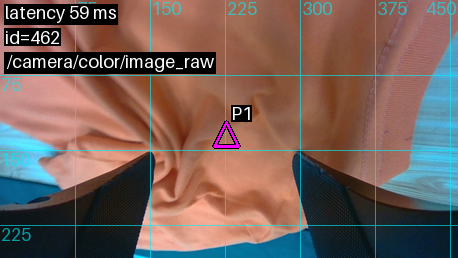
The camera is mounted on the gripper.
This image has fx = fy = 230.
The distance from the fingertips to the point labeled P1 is 14 mm.
